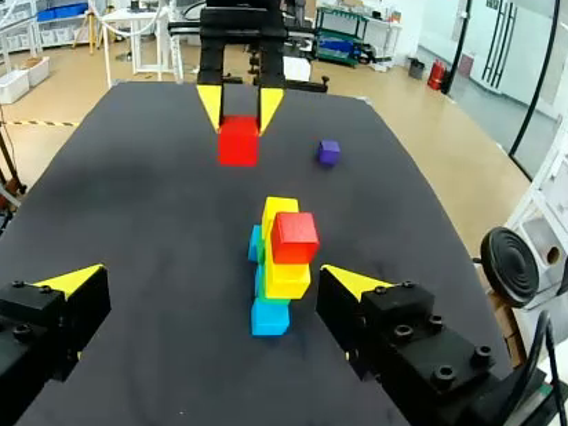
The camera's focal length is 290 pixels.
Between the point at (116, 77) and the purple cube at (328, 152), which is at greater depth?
point at (116, 77)

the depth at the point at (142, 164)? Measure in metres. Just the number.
0.406

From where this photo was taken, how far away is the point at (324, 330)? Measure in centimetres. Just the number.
28.9

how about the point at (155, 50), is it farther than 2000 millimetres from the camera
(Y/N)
Y

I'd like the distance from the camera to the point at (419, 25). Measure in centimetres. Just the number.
390.3

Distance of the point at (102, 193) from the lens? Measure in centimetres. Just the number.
34.9

